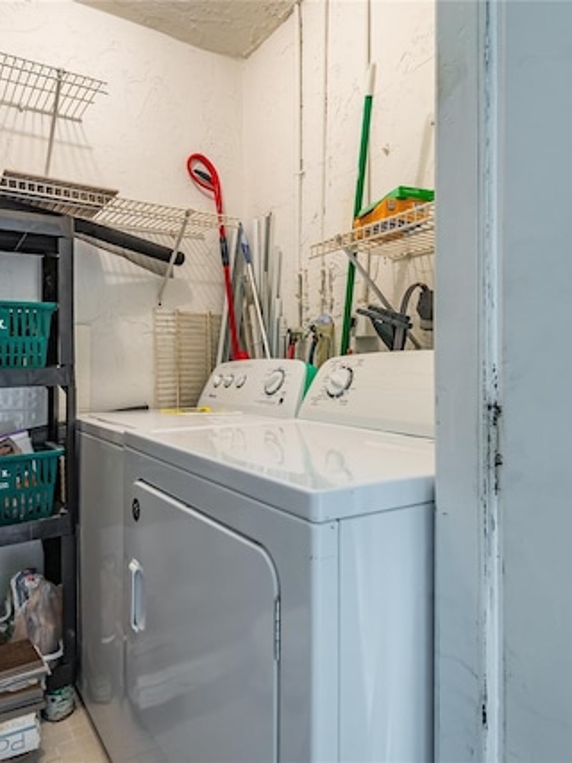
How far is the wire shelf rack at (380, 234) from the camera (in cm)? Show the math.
Opposite edges: (311, 257), (435, 216)
Real size ≈ 39.9 cm
Size in pixels = √((435 − 311)² + (257 − 216)²) = 131 px
Focal length ≈ 500 px
Depth = focal length × real size / size in pixels = 500 × 39.9 / 131 = 152.3 cm
